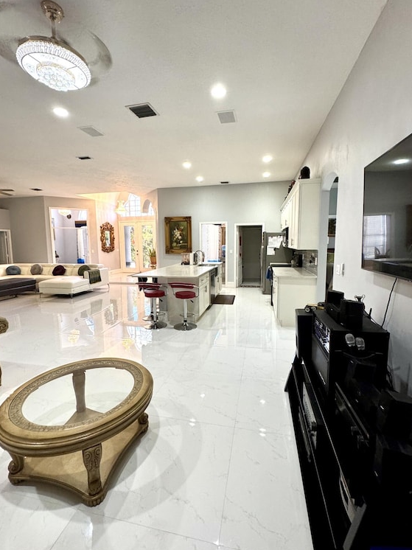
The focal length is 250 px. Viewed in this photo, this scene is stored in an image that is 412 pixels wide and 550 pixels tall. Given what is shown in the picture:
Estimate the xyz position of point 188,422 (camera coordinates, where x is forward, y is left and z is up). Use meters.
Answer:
(2.15, 0.15, -1.25)

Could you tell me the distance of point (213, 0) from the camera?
181 centimetres

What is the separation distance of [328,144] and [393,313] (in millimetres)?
2692

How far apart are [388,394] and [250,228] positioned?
8827 millimetres

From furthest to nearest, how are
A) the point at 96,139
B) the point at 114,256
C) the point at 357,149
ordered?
the point at 114,256, the point at 96,139, the point at 357,149

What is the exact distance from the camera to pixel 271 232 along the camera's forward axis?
7297mm

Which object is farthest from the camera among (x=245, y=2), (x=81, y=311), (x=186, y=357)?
(x=81, y=311)

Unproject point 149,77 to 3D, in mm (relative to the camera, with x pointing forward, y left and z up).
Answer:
(2657, 607, 2119)

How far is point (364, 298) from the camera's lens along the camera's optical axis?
7.25ft

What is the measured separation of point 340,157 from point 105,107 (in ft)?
9.89

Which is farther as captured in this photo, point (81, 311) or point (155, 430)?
point (81, 311)

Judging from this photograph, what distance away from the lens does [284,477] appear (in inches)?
65.8

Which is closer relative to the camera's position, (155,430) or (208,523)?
(208,523)

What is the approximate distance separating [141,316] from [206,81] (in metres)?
4.17

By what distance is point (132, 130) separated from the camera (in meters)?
4.02

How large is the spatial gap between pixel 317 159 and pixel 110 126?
3326 mm

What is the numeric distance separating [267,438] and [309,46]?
11.1 ft

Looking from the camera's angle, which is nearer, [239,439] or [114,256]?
[239,439]

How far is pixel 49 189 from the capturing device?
837 cm

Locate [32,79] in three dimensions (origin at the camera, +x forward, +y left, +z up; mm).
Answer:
(2690, 1887, 2117)

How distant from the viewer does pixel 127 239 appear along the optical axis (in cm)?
1201

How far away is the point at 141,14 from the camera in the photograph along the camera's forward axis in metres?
1.91

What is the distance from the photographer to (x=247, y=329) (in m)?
4.47
